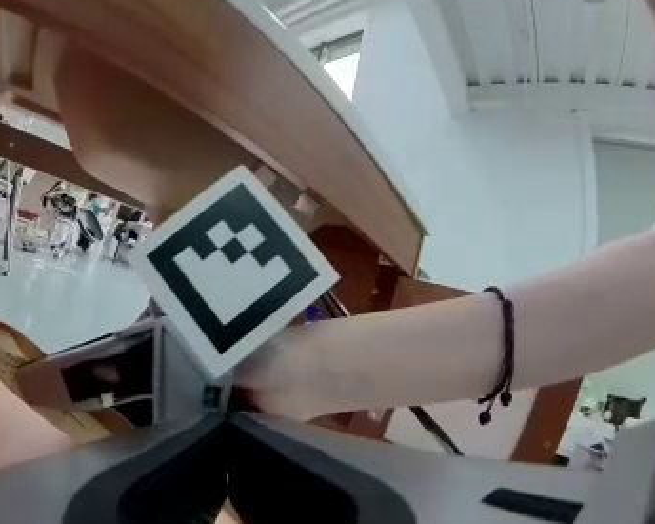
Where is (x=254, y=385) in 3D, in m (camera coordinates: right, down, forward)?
(-0.030, 0.055, 0.118)

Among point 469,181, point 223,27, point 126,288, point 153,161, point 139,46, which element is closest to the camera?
point 139,46

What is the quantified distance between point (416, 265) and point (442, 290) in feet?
0.219

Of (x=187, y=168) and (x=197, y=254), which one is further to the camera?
(x=187, y=168)

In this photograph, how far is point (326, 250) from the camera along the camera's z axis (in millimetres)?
545

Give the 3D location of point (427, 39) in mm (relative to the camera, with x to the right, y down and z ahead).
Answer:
(830, -1582, 1890)

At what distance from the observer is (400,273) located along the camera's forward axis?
467 millimetres

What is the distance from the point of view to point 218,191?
0.111 m

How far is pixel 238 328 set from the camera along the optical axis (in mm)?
104

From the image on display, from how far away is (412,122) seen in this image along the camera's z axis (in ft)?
9.295

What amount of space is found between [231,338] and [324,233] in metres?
0.465

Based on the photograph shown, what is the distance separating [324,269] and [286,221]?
25 millimetres

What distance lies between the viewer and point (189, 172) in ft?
0.764

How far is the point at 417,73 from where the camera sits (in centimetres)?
290.1

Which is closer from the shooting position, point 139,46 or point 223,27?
point 139,46

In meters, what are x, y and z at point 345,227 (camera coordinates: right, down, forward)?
(0.033, -0.062, 0.538)

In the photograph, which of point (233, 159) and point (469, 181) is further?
point (469, 181)

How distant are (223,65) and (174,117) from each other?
86 mm

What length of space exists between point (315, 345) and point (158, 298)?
0.243 feet

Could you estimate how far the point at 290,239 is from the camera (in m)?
0.117

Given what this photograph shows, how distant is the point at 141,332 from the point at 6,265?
172.6 centimetres

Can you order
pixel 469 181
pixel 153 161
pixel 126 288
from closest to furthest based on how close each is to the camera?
pixel 153 161
pixel 126 288
pixel 469 181

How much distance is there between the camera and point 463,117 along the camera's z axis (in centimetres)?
258.8
